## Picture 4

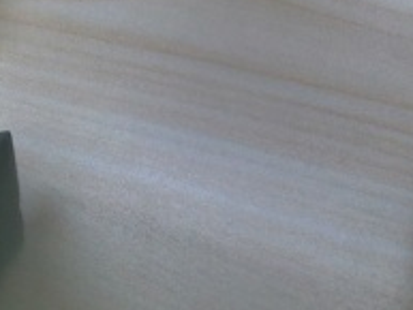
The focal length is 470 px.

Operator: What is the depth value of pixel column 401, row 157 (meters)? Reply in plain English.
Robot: Looks like 0.106 m.
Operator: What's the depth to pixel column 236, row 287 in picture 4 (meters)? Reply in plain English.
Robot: I'd say 0.096 m.
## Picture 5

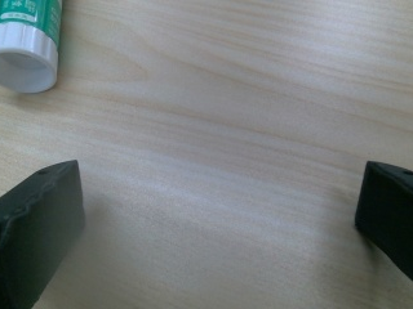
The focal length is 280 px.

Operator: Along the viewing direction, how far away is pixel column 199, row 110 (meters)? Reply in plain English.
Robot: Roughly 0.118 m from the viewpoint.
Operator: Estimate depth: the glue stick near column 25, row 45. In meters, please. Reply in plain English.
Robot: I'd say 0.100 m.
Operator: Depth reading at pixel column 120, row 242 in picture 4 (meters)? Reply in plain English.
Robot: Depth: 0.099 m.
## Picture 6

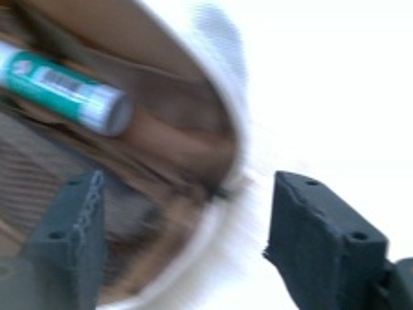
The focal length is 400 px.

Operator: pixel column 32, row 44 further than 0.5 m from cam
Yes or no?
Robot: No.
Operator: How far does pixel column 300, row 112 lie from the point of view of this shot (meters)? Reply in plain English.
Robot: Roughly 0.244 m.
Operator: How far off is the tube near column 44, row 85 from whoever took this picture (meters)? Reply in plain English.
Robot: It's 0.201 m away.
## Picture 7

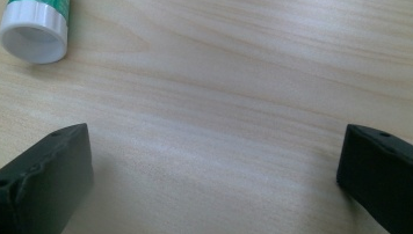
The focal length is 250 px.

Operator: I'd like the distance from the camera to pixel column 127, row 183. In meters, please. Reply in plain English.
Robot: It's roughly 0.095 m from the lens.
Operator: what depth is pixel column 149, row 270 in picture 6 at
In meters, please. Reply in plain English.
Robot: The depth is 0.152 m.
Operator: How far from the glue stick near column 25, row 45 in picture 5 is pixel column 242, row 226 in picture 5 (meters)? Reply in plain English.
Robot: Just about 0.103 m.
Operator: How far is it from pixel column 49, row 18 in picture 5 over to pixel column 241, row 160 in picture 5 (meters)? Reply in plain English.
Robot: I get 0.098 m.
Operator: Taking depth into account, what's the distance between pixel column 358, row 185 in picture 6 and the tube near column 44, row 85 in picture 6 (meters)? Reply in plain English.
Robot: It comes to 0.170 m.
